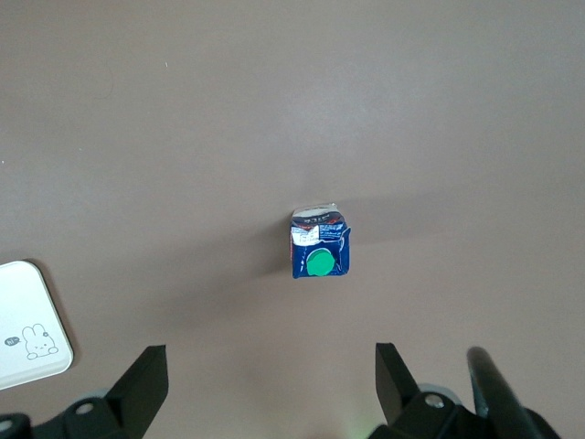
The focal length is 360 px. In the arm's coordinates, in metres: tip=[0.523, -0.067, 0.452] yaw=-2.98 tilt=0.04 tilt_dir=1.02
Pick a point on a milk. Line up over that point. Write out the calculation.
Milk: pixel (319, 243)
Going straight down, the gripper lands at: (291, 217)
Error right in the picture: about 0.037 m
Error up in the picture: about -0.004 m
Picture right, in the arm's axes = (cos(yaw), sin(yaw)) = (cos(-2.98), sin(-2.98)) = (-0.987, -0.161)
Picture up, in the arm's axes = (-sin(yaw), cos(yaw)) = (0.161, -0.987)
Move = error right * picture right + error up * picture up = 0.037 * (-0.987, -0.161) + (-0.004) * (0.161, -0.987) = (-0.037, -0.002) m
Target = tip + move = (0.523, -0.067) + (-0.037, -0.002) = (0.486, -0.069) m
Distance to move = sqrt((-0.037)^2 + (-0.002)^2) = 0.037 m
Already lined up (within 0.02 m)? 0.037 >= 0.02, so no
